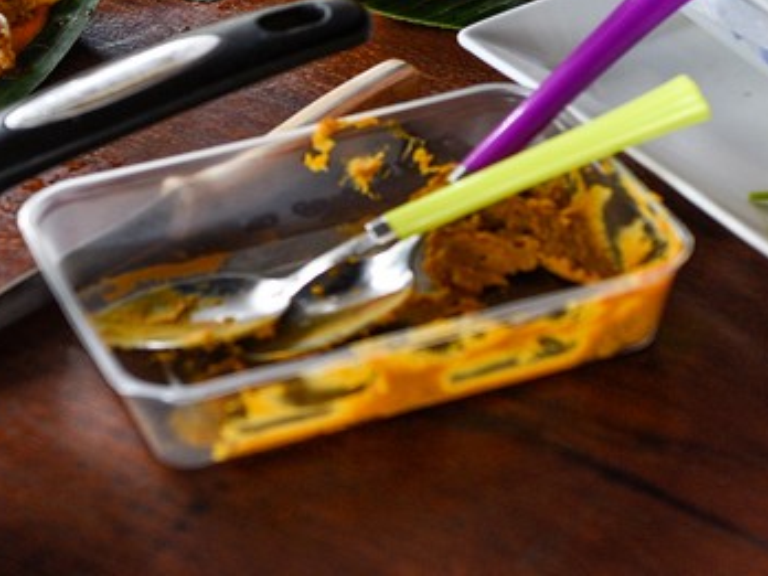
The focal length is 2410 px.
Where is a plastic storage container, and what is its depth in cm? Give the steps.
Position in the image: (292, 230)
Edge pixels: (47, 276), (669, 283)
Size in pixels = sqrt((669 - 47)^2 + (283 - 276)^2) = 622 px
Physical size: about 16.4 cm
Distance from the camera = focal length * physical size / size in pixels = 2410 * 16.4 / 622 = 63.5 cm
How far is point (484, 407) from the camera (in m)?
0.63
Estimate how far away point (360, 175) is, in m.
0.68
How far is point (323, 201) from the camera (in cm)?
67.3
